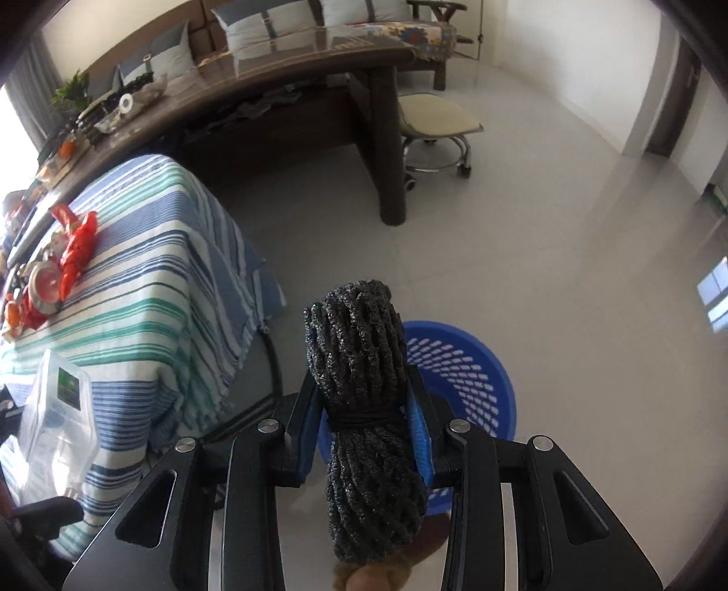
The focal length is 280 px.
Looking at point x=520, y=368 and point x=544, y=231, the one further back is point x=544, y=231.
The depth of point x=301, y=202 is 84.3cm.
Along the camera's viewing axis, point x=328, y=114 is 71.2cm out.
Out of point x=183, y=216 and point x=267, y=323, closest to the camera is point x=183, y=216.
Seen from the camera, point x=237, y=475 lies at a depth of 5.5cm.
